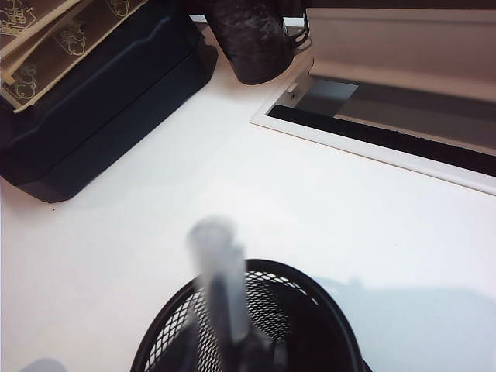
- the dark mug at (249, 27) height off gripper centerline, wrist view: 0.03 m up
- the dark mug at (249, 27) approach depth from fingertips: 0.33 m
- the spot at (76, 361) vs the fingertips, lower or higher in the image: lower
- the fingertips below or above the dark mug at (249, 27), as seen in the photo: below
